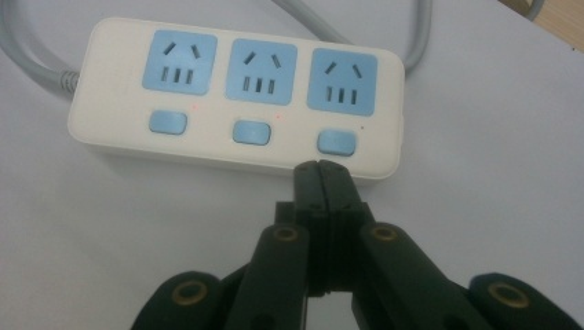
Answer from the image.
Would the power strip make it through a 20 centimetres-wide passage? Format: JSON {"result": true}
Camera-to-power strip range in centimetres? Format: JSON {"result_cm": 15.3}
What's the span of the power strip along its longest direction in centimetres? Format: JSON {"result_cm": 16.6}
